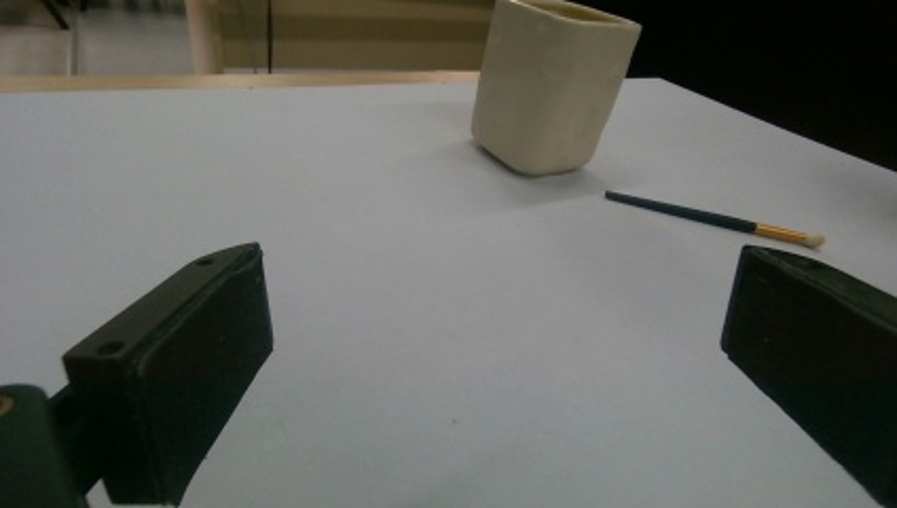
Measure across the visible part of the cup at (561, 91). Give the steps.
Real size ≈ 9.5 cm
Endpoints: (483, 70), (611, 106)
Size in the image = sqrt((611 - 483)^2 + (106 - 70)^2) = 133 px
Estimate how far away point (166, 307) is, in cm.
6.6
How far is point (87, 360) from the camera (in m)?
0.055
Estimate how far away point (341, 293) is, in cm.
21.0
